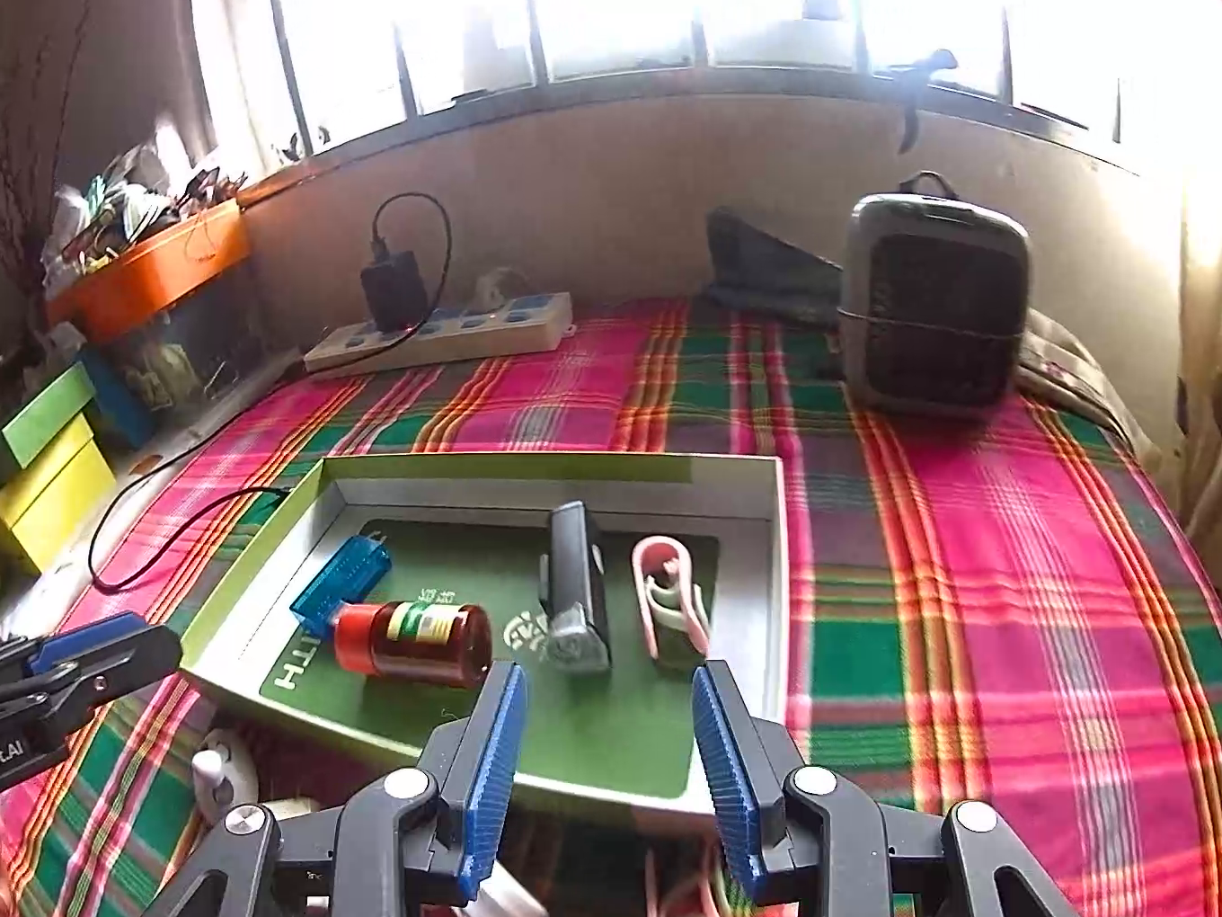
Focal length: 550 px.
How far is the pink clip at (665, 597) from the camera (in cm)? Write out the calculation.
True size ≈ 2.4 cm
Opposite edges: (638, 603), (701, 591)
Size in the image = √((701 - 638)² + (603 - 591)²) = 64 px
Distance = focal length × true size / size in the image = 550 × 2.4 / 64 = 20.6 cm
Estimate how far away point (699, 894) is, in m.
0.131
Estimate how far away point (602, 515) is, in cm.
26.0
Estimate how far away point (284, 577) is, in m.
0.257
